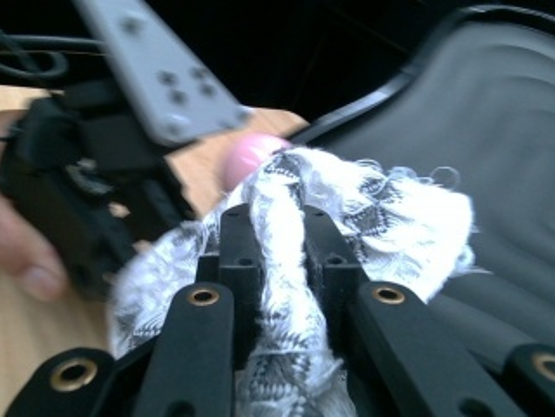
the cloth seen at x=358, y=216 depth - 0.113 meters.
camera-to-point x=313, y=360 distance - 0.073 meters.
point x=134, y=32 depth - 0.127 meters.
point x=257, y=119 compared to point x=339, y=183, nearer - Point x=339, y=183.
